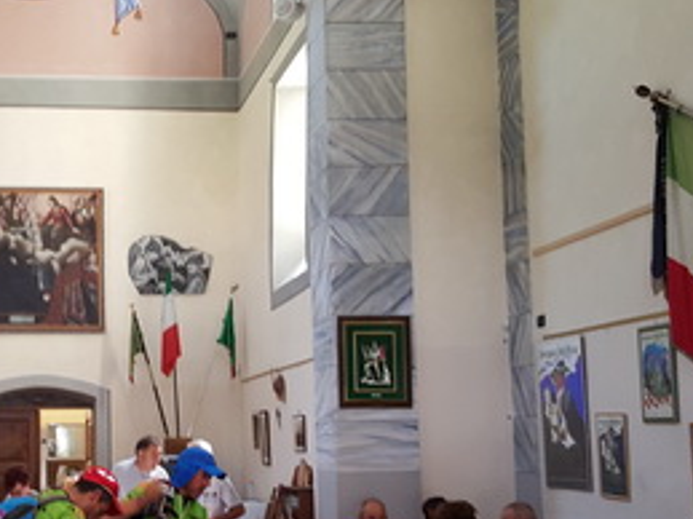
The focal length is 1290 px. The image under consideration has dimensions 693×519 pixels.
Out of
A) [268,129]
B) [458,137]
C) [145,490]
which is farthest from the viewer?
[268,129]

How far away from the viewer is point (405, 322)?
10697 mm

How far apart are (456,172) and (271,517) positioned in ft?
12.4

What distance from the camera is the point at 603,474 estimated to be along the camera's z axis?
934 cm

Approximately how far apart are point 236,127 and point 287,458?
496cm

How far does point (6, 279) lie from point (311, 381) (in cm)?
524

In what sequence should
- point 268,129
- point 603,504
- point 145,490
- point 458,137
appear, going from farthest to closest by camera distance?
point 268,129, point 458,137, point 603,504, point 145,490

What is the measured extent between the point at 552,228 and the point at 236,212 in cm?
684

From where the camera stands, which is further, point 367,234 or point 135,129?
point 135,129

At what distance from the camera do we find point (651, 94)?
8.52 m

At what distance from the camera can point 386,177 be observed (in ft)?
35.6

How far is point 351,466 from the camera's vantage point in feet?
34.1

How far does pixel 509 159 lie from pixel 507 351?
1.59 meters

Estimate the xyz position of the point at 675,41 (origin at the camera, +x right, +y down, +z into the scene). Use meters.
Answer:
(2.01, -1.34, 8.40)

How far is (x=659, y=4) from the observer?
8624mm

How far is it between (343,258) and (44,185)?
21.1ft

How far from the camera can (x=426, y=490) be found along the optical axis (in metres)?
10.6

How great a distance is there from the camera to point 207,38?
54.6ft

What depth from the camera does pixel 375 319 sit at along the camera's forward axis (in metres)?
10.6

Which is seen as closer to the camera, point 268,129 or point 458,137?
point 458,137

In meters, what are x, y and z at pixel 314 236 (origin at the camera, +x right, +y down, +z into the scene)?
(-0.28, -0.19, 11.11)

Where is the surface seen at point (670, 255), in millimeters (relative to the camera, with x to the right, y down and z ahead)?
(1948, -19, 8223)

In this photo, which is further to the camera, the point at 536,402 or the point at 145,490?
the point at 536,402
